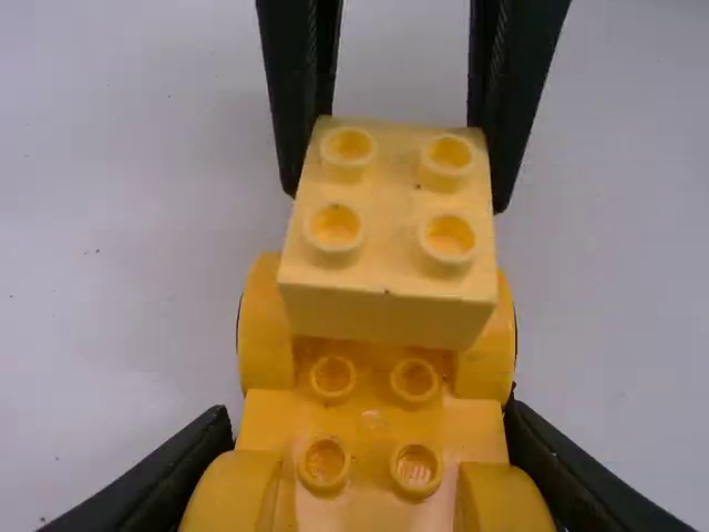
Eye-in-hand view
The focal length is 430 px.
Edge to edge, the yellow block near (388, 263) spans 3.1 centimetres.
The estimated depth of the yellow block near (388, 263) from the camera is 6.3 centimetres.
